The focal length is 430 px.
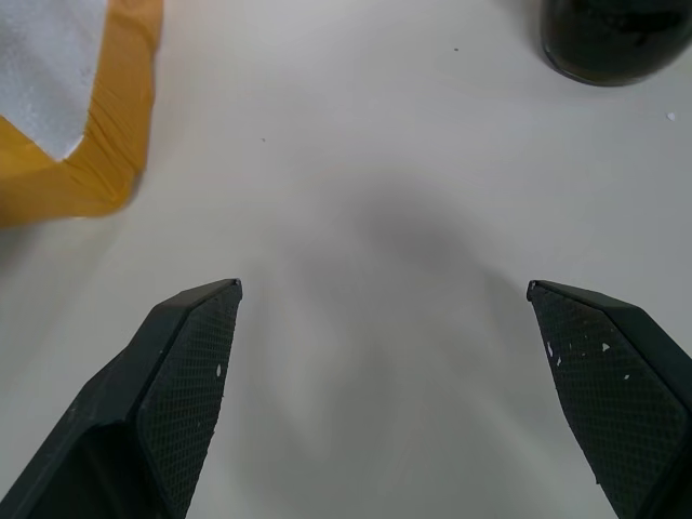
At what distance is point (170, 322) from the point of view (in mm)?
72

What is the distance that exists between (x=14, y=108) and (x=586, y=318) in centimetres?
16.6

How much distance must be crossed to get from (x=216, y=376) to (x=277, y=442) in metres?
0.047

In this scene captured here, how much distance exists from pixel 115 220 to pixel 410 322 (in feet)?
0.382

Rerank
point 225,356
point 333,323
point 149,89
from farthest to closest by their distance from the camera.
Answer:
point 149,89, point 333,323, point 225,356

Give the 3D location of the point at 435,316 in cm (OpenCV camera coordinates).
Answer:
(2.7, 1.7, 12.8)

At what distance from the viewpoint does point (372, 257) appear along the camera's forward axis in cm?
13.8

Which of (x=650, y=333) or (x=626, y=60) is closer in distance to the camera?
(x=650, y=333)

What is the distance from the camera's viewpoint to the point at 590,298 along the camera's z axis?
0.265 ft

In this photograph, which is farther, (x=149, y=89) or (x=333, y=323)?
(x=149, y=89)

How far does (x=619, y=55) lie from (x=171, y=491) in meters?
0.177

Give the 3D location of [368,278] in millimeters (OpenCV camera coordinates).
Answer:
(7, 6, 136)

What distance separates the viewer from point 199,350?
0.077 metres

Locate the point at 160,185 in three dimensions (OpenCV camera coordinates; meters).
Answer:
(-0.070, -0.029, 0.161)

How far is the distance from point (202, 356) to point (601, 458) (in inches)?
2.86

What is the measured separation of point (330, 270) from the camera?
5.46 inches

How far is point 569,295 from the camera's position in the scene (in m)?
0.085

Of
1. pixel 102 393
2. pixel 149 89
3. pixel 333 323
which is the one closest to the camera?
pixel 102 393

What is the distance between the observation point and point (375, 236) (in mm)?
140

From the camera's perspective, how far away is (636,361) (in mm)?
66

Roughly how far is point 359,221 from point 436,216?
0.99 inches

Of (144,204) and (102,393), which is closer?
(102,393)

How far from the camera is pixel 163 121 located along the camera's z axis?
0.171m
